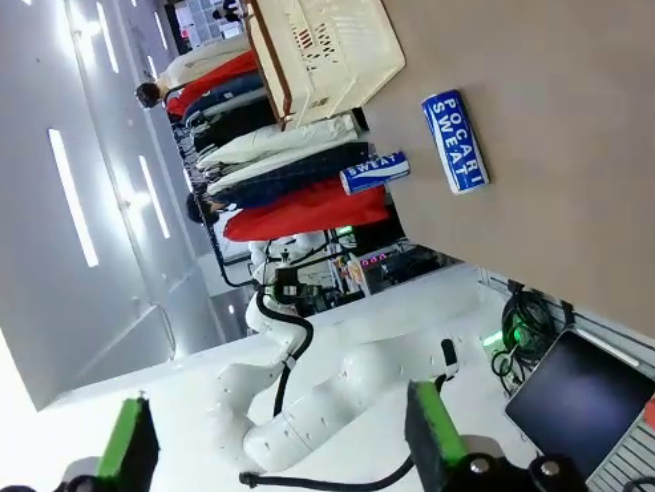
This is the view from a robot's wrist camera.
estimated depth of point column 239, row 79:
205 centimeters
nearer to lens (point column 207, row 283 / point column 125, row 213):
point column 125, row 213
deeper object, point column 581, row 205 vs point column 219, row 5:
point column 219, row 5
depth of point column 124, row 55:
577 centimeters
point column 59, row 407 z-depth:
195 centimeters
est. distance point column 581, row 205 to point column 239, row 79:
189 centimeters
